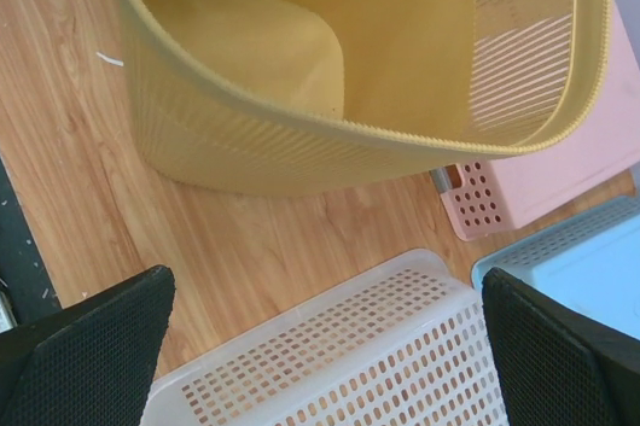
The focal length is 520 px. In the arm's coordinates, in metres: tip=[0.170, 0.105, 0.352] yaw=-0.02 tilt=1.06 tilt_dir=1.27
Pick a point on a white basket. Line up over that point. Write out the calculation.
White basket: at (321, 420)
Going straight down, the gripper lands at: (169, 278)
Error right in the picture ≈ 0.103 m
Error up in the picture ≈ -0.108 m
Picture right, in the arm's axes = (cos(yaw), sin(yaw)) = (cos(-0.02), sin(-0.02)) = (1.000, -0.020)
Picture up, in the arm's axes = (-sin(yaw), cos(yaw)) = (0.020, 1.000)
Move = error right × picture right + error up × picture up = 0.103 × (1.000, -0.020) + (-0.108) × (0.020, 1.000) = (0.101, -0.110) m
New position = tip + move = (0.170, 0.105) + (0.101, -0.110) = (0.271, -0.005) m
Distance to move = √(0.101² + (-0.110)²) = 0.149 m
Already lined up (within 0.02 m)? 0.149 ≥ 0.02, so no
